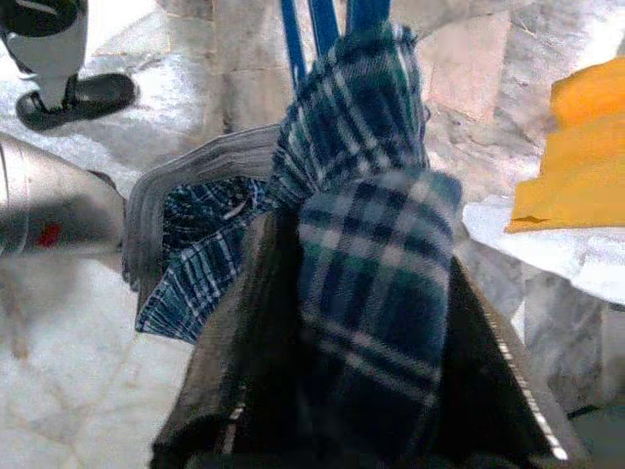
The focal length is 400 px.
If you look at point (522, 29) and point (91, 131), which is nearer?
point (91, 131)

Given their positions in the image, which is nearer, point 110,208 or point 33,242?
point 33,242

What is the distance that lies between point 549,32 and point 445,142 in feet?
1.577

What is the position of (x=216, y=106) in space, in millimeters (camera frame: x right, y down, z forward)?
(-187, -238, 760)

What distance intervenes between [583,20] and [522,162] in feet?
1.587

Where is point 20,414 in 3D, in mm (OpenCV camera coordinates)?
(-480, 300, 651)

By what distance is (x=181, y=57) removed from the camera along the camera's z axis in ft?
2.426

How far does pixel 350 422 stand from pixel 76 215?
32.5cm

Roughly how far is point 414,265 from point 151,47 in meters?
0.808

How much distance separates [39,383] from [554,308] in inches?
45.78

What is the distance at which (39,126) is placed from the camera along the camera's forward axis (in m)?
0.653

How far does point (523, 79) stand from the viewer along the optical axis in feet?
3.430

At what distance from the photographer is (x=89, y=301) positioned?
0.685 m

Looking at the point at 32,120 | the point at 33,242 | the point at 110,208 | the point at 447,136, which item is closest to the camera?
the point at 33,242

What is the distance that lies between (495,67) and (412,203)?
3.719ft

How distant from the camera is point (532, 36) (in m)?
1.063

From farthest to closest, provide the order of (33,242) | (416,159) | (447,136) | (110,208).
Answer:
(447,136) → (110,208) → (33,242) → (416,159)

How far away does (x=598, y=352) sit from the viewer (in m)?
1.097

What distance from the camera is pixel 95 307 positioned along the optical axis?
68.8cm

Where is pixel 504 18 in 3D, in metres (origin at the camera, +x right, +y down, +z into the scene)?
(0.495, -0.552, 1.032)

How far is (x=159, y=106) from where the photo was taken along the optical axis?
724 mm

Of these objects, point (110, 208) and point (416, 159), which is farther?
point (110, 208)

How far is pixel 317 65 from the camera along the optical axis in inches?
2.80
